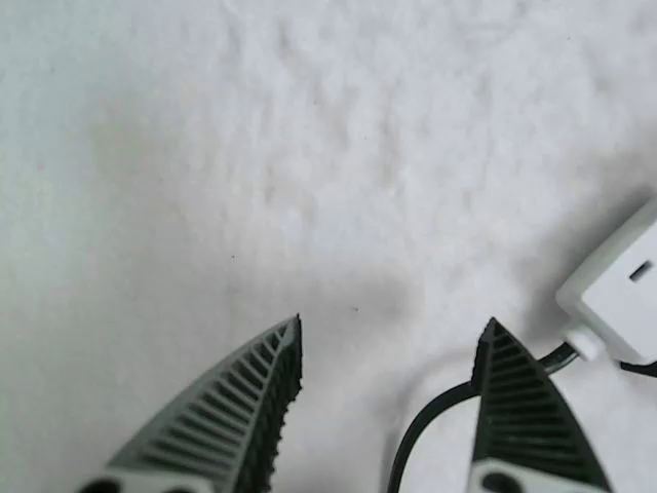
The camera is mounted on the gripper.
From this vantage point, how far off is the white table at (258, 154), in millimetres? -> 173
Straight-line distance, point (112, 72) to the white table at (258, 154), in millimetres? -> 74
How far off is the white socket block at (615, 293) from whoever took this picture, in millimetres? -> 127
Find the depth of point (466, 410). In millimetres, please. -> 150
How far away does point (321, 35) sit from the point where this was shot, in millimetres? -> 173
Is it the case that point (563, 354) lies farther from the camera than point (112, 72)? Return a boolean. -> False
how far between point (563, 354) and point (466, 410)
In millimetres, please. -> 35
